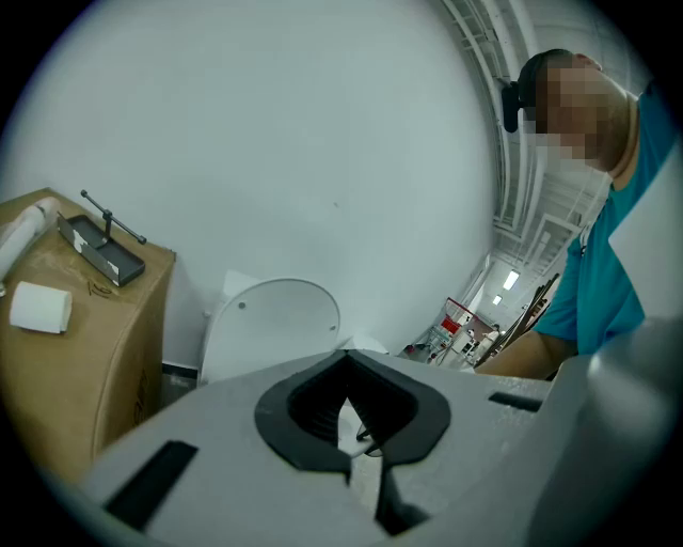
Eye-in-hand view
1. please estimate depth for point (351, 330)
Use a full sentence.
From where the picture was taken, point (351, 330) is about 102.5 centimeters away.
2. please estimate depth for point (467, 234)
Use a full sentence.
From where the picture was taken, point (467, 234) is about 141.5 centimeters away.
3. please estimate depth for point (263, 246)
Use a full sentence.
From where the picture was taken, point (263, 246) is about 50.9 centimeters away.
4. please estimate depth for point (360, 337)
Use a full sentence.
From where the picture was taken, point (360, 337) is about 104.7 centimeters away.
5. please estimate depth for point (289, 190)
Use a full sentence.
From where the picture was taken, point (289, 190) is about 47.2 centimeters away.
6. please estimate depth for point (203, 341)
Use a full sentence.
From where the picture was taken, point (203, 341) is about 52.8 centimeters away.
